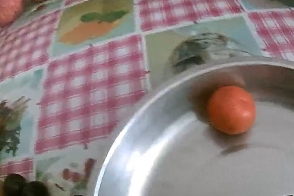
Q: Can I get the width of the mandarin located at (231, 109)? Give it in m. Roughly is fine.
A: 0.04m
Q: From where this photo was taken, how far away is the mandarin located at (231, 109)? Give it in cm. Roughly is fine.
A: 17cm
